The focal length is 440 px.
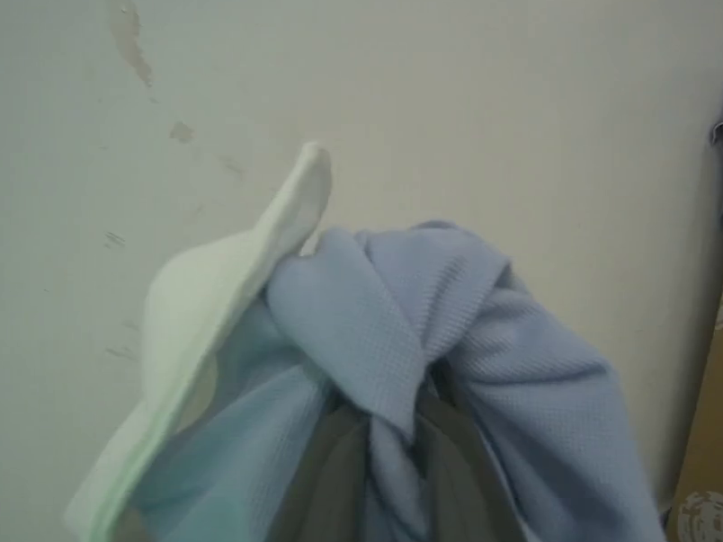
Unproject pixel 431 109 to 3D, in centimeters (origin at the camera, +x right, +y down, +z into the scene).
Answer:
(6.9, -16.1, 43.9)

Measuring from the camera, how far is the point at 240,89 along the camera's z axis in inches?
14.28

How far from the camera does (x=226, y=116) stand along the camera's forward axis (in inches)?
14.27

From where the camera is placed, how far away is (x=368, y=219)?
43.4cm

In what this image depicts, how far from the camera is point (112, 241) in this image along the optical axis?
1.142 feet

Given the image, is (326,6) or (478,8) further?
(478,8)

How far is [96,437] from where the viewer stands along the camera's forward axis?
0.374 meters

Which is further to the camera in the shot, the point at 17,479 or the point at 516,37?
the point at 516,37

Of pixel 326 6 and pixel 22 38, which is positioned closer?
pixel 22 38

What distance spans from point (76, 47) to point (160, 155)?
0.085 m

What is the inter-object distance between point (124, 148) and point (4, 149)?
7.1cm

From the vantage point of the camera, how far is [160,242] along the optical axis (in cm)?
36.2

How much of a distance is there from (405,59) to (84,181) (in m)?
0.284

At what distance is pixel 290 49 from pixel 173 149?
0.406 ft

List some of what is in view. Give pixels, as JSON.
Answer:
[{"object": "garment", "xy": [467, 343]}]

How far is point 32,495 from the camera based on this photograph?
0.362 m

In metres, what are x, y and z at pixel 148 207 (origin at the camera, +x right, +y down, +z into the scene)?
(-0.160, -0.048, 0.354)

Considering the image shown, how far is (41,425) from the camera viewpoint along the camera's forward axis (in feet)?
1.169
